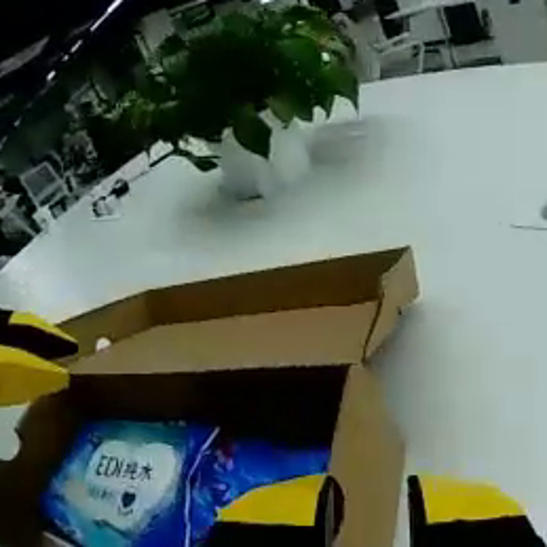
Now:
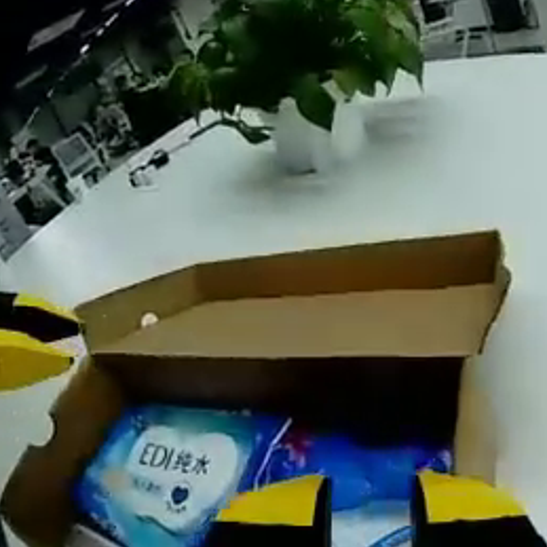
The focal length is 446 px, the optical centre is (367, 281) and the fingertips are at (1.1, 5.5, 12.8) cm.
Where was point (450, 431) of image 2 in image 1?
[332, 435]
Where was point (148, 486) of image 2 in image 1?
[103, 494]
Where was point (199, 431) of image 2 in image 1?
[144, 442]
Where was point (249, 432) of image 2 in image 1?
[184, 440]
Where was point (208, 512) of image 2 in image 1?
[151, 512]
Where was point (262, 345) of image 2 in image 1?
[200, 362]
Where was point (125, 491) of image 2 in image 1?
[84, 499]
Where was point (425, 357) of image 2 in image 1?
[323, 366]
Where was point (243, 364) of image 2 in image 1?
[182, 380]
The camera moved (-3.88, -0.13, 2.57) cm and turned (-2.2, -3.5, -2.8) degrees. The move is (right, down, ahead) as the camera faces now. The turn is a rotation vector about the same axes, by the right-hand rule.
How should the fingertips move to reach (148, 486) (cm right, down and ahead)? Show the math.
In image 1: (103, 494)
Lens distortion: too large to triangulate
Depth by eye ≈ 25.5 cm
Right of the camera ≈ -14.9 cm
Down from the camera ≈ 14.1 cm
From the fingertips = (right, down, depth) − fingertips = (-14.9, 14.1, 25.5) − (1.1, 5.5, 12.8) = (-16.0, 8.6, 12.7) cm
Between the fingers? no
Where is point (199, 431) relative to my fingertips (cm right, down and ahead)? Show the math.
In image 1: (144, 442)
Lens distortion: too large to triangulate
Depth by eye ≈ 27.4 cm
Right of the camera ≈ -11.3 cm
Down from the camera ≈ 10.2 cm
From the fingertips = (right, down, depth) − fingertips = (-11.3, 10.2, 27.4) − (1.1, 5.5, 12.8) = (-12.4, 4.7, 14.6) cm
Between the fingers? no
